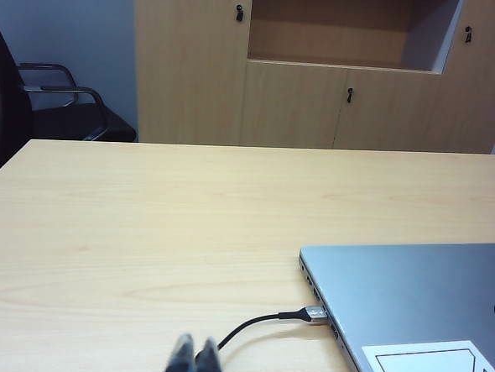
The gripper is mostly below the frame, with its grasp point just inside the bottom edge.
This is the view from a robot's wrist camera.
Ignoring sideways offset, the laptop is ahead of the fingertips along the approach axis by 17.8 centimetres.
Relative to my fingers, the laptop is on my right.
